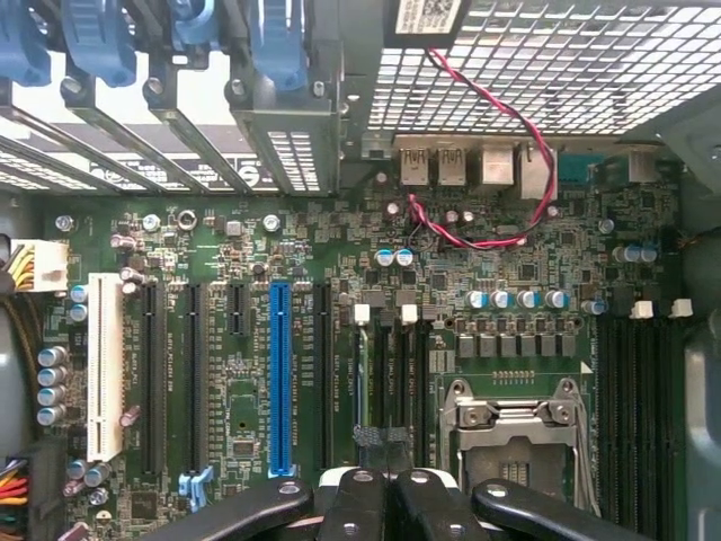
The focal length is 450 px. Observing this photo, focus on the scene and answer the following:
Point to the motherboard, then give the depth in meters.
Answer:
(225,371), 0.220 meters

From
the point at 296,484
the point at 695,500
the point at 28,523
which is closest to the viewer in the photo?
the point at 296,484

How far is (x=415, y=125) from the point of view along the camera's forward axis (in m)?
0.184

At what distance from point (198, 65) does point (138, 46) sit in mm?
14

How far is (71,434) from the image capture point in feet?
0.696

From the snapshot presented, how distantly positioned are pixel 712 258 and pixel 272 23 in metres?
0.231

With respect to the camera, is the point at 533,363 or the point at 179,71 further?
the point at 533,363

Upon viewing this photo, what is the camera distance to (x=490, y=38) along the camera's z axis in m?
0.114

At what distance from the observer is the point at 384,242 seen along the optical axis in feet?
0.741

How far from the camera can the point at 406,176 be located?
0.690 ft

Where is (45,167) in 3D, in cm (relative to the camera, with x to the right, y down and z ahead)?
(-12.0, -4.1, 16.7)

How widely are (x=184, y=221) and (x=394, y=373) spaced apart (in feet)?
0.426

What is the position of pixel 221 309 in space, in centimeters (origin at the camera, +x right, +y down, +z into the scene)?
(-6.9, 1.7, 22.1)

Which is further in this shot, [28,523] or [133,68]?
[28,523]

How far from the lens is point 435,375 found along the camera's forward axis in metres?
0.225

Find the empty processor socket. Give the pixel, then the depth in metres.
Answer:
(513,434), 0.218 metres

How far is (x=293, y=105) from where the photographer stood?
11.4 cm

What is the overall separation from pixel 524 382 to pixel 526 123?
0.149m

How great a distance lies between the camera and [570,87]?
0.478 feet
